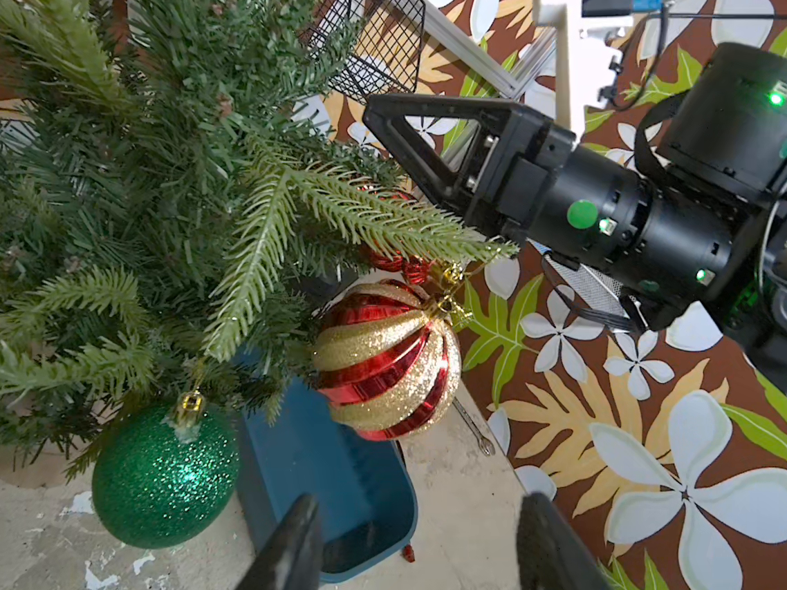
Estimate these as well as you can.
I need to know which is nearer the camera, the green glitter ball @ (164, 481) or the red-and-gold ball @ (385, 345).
The green glitter ball
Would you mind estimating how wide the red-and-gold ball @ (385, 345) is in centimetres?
7.1 cm
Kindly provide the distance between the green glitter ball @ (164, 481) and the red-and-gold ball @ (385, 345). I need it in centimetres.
10.2 cm
